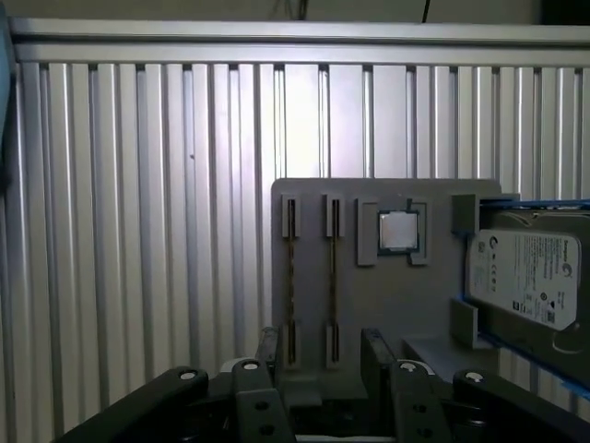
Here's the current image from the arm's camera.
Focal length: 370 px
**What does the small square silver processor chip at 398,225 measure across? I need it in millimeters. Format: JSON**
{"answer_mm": 33}

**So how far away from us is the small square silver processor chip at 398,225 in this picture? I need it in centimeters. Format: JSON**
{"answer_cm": 30.8}

